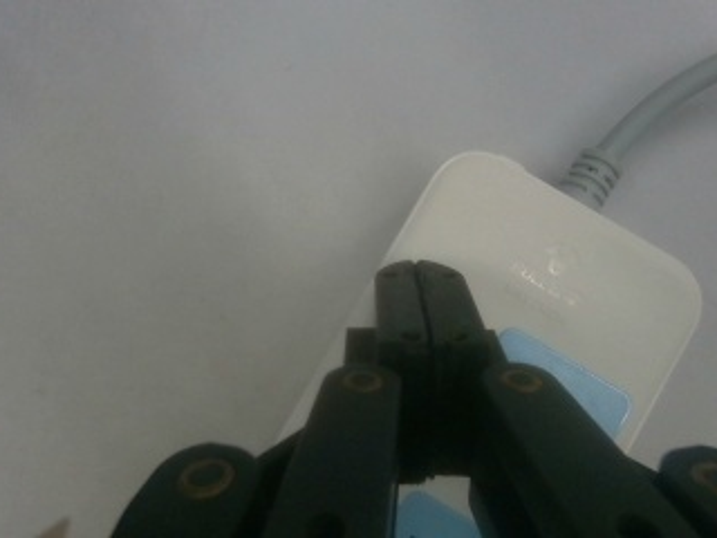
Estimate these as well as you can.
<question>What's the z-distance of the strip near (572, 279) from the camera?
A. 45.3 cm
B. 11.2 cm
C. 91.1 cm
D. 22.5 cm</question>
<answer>B.</answer>
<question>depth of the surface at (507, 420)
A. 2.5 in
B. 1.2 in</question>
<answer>A.</answer>
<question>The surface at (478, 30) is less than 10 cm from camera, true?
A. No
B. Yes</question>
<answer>A.</answer>
